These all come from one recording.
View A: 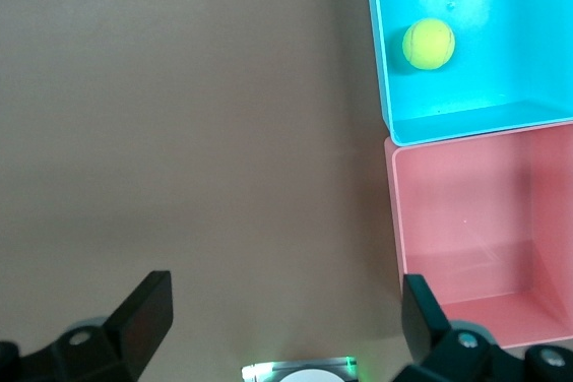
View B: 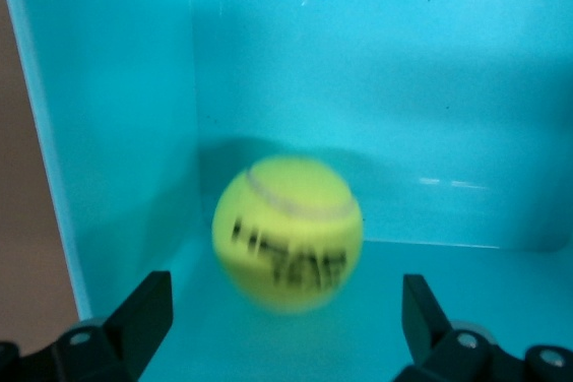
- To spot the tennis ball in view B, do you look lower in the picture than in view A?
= yes
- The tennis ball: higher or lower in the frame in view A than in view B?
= higher
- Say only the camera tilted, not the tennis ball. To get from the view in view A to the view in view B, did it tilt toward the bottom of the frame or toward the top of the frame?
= toward the top of the frame
